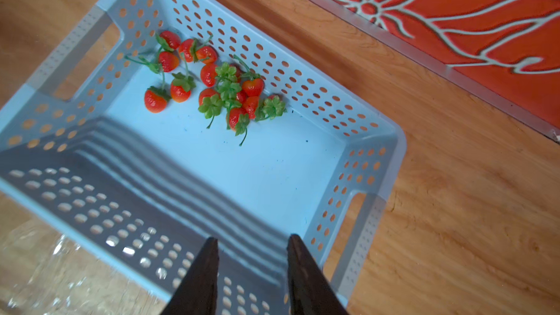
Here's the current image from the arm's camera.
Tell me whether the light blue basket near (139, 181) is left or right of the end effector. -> left
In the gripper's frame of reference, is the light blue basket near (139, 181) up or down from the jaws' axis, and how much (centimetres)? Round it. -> down: 7
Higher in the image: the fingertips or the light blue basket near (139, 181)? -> the light blue basket near (139, 181)
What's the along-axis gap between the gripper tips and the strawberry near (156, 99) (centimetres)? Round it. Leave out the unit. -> 17
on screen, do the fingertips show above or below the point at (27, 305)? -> above
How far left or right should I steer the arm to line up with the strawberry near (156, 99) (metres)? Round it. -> left: 0.12
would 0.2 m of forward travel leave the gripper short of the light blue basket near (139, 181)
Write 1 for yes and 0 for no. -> 0
